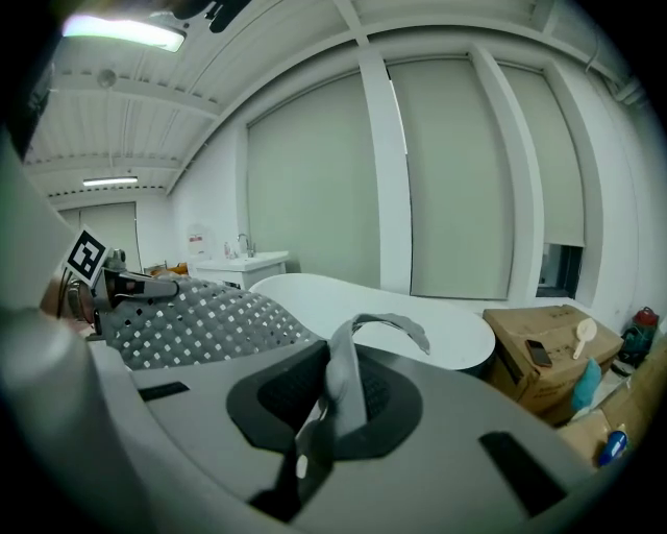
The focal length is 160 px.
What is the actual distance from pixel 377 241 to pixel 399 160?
0.586m

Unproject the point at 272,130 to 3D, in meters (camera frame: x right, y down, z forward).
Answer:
(-0.676, -1.507, 1.380)

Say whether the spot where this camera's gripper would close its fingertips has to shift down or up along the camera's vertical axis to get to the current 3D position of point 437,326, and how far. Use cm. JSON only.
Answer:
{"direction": "down", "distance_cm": 28.2}

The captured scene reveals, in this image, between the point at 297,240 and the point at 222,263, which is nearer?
the point at 222,263

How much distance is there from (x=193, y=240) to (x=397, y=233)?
105.90 inches

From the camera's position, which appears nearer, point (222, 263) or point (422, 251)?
point (422, 251)

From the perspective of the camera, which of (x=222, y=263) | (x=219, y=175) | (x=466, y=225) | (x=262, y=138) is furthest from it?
(x=219, y=175)

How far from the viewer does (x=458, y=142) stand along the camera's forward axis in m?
0.755

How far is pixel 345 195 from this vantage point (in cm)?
119.3

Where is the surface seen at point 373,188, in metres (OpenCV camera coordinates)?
(0.304, -0.574, 1.084)

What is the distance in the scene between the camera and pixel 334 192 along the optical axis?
4.031 feet

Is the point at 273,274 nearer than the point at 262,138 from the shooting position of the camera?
Yes

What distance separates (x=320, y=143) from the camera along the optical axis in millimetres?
1185

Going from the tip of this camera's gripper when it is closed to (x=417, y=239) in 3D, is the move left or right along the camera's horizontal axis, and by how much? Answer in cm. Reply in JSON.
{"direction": "right", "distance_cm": 61.4}

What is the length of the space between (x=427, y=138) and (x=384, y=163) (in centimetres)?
42.4

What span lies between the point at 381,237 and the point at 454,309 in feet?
2.076

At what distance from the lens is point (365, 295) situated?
41.28 inches

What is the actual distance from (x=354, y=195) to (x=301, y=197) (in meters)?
0.513

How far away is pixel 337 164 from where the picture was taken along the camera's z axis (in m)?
1.165

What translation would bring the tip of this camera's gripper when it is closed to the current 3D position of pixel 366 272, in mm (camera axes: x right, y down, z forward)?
(276, 7, 1136)

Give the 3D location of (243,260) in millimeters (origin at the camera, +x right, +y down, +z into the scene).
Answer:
(-846, -47, 1370)

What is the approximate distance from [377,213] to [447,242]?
0.543 metres

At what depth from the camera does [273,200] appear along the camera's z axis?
1.528 metres

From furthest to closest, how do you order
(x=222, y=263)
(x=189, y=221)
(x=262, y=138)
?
(x=189, y=221), (x=262, y=138), (x=222, y=263)

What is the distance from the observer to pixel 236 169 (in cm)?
153.1

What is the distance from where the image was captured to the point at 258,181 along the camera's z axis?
1583 millimetres

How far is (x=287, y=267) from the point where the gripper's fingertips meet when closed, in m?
1.573
